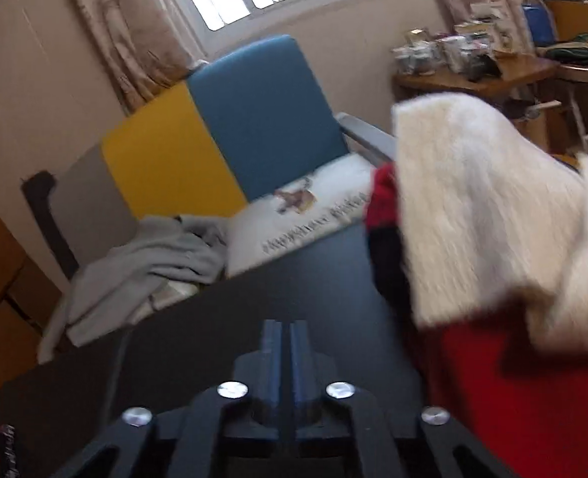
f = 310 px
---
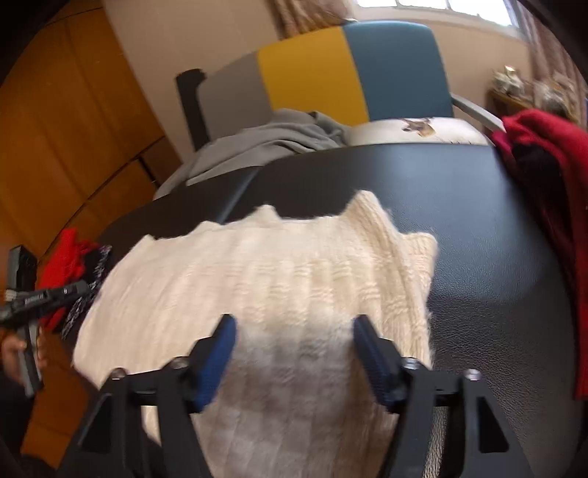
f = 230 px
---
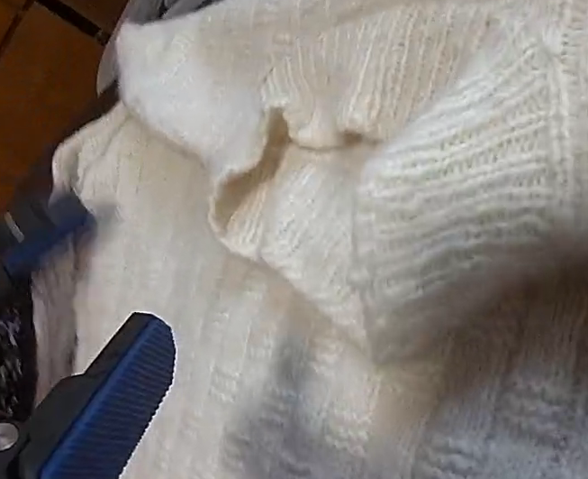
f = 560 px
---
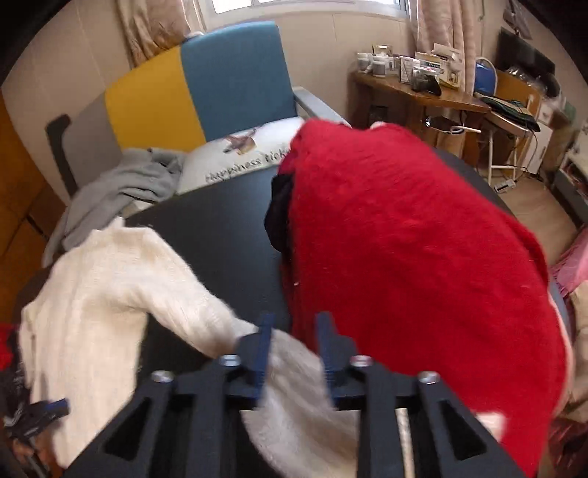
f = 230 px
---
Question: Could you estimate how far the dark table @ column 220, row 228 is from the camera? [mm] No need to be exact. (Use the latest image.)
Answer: It's about 279 mm away.

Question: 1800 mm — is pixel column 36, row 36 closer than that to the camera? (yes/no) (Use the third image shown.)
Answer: yes

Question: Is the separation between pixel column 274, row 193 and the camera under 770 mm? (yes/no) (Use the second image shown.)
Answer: yes

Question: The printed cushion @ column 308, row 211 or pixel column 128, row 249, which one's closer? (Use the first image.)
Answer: Closer: the printed cushion @ column 308, row 211

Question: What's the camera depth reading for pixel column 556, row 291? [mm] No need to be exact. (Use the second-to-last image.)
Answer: 106 mm from the camera.

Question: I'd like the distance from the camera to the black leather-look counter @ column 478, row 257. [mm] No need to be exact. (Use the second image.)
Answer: 158 mm from the camera.

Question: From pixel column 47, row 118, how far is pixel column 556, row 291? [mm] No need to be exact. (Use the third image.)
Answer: Close to 1328 mm.

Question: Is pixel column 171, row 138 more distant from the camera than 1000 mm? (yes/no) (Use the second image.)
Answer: yes

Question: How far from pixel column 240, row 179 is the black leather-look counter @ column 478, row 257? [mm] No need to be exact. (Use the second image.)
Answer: Best guess: 426 mm.

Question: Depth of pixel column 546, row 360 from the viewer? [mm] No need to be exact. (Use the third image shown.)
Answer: Close to 104 mm.

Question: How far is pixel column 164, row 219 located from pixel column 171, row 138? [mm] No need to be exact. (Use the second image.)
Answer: Roughly 1221 mm.

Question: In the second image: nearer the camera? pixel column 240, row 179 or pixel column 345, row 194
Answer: The closer one is pixel column 345, row 194.

